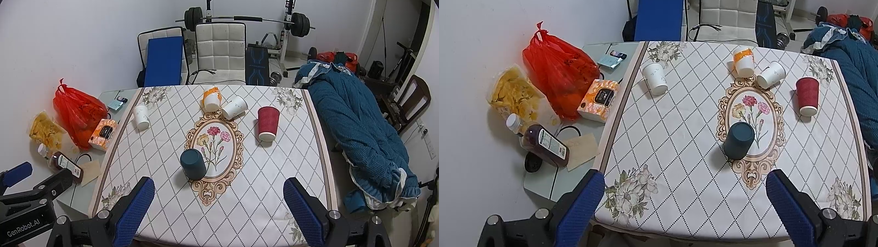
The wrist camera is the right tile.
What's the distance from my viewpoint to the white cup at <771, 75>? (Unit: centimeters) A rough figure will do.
61cm.
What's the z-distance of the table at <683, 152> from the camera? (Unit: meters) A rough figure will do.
0.55m.
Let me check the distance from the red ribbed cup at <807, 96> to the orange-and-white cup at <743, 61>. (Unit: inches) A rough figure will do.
10in.
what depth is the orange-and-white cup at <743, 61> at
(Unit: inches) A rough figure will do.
25in.
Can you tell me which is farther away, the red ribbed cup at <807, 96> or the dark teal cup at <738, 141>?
The red ribbed cup.
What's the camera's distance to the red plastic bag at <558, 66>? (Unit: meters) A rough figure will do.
0.54m.
